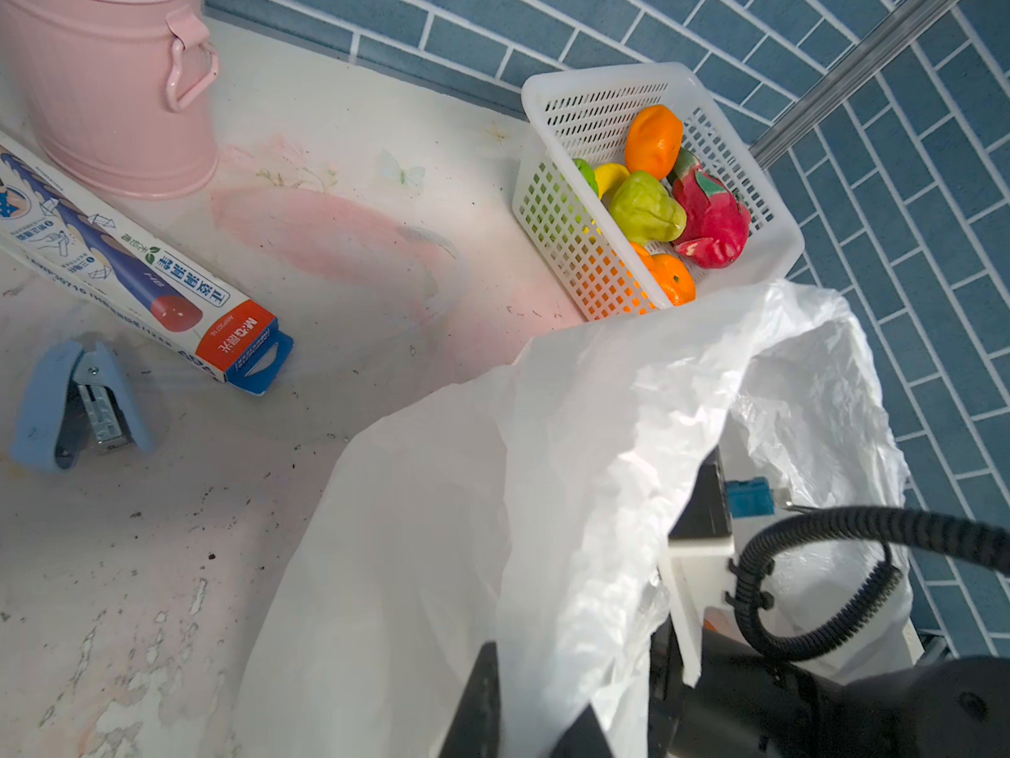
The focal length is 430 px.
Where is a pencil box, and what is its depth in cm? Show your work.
Pixel: (104, 252)
Opposite edges: (75, 290), (122, 214)
Size in the image = sqrt((122 - 75)^2 + (290 - 214)^2) = 89 px
Real size: about 5.0 cm
Depth = focal length * real size / size in the image = 430 * 5.0 / 89 = 24.2 cm
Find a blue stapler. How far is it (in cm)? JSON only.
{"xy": [78, 404], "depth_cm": 22.1}
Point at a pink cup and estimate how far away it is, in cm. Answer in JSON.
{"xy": [111, 94], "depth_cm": 21.9}
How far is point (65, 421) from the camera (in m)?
0.21
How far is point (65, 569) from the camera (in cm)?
20.7
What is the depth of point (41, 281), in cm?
23.7
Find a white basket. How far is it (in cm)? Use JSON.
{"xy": [585, 259], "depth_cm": 39.0}
